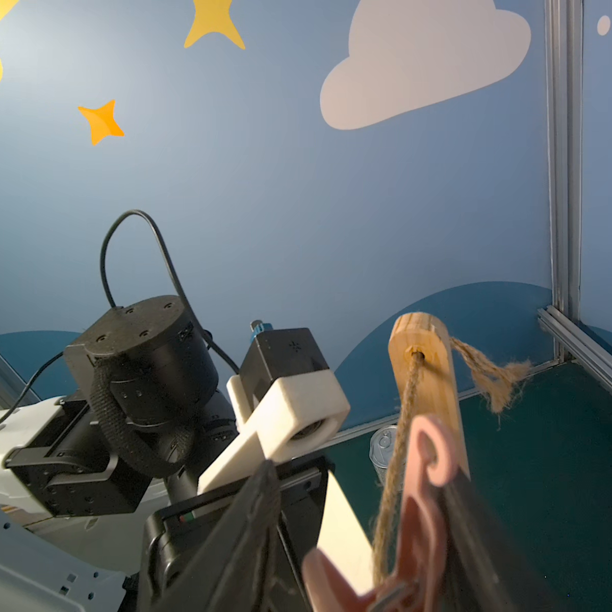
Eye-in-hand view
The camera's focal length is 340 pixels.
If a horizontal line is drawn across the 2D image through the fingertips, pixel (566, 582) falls below it.
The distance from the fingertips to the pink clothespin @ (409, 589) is 1.0 in.
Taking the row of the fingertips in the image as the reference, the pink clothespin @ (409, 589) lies below it.
